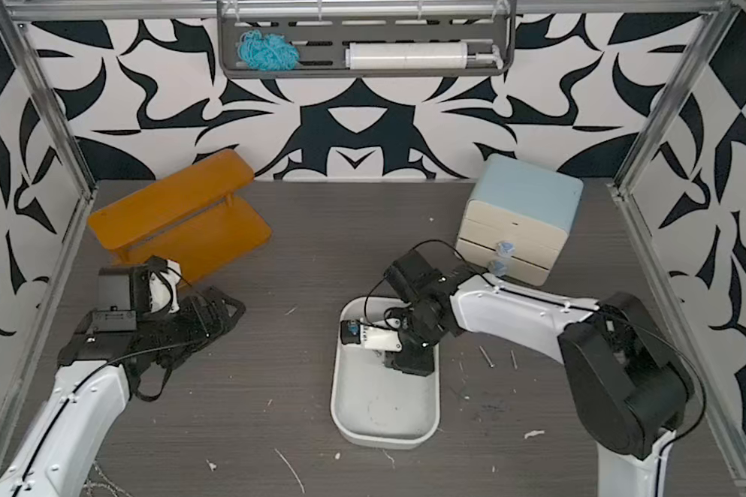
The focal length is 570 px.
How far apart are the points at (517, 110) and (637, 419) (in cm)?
75.5
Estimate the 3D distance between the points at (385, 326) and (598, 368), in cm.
36.7
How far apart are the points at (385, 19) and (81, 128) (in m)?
0.639
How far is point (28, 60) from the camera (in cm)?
100.1
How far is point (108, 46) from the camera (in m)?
1.017
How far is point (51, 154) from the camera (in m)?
1.144
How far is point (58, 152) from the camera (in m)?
1.161
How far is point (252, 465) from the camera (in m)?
0.854
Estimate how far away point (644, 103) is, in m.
1.125
